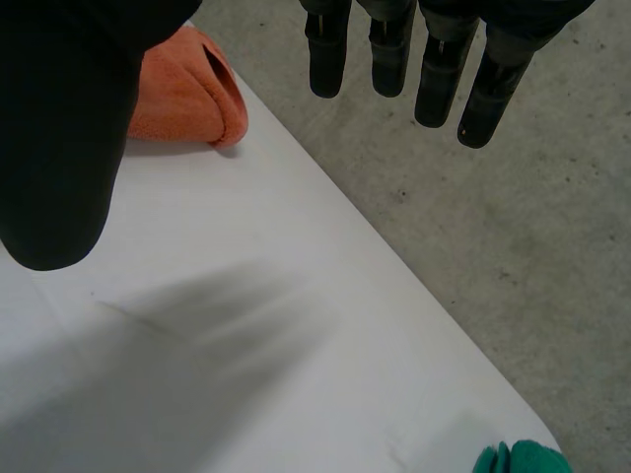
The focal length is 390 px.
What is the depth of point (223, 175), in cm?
40.9
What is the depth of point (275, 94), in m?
0.74
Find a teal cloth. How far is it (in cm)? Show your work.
Pixel: (528, 457)
Opposite edges: (479, 456), (563, 456)
Size in pixels = 563 − 479 = 84 px
Real size ≈ 8.0 cm
Depth = focal length × real size ÷ size in pixels = 390 × 8.0 ÷ 84 = 37.1 cm
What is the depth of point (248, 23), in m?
0.74
